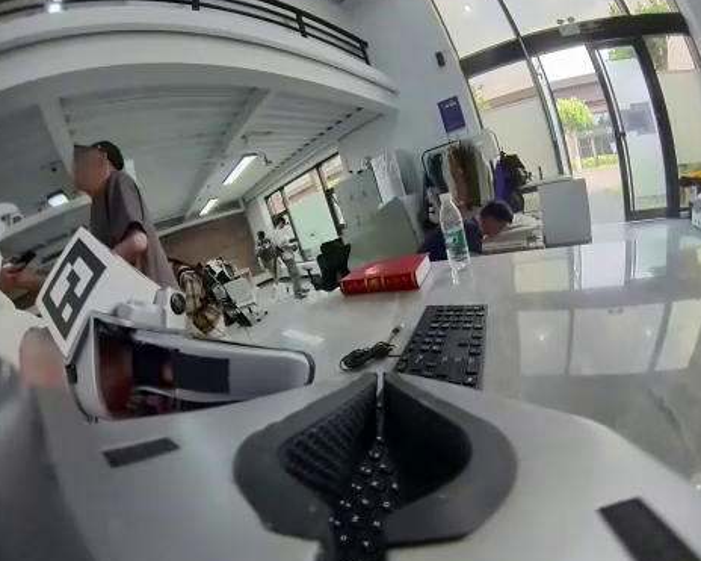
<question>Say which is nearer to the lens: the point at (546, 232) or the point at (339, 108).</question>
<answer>the point at (546, 232)</answer>
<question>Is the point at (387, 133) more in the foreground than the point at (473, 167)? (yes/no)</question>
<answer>no</answer>
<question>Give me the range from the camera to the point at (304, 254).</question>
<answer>roughly 19.2ft</answer>
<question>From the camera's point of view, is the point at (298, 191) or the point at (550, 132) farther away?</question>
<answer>the point at (298, 191)</answer>
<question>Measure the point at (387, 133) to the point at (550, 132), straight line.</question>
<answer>roughly 8.1ft</answer>
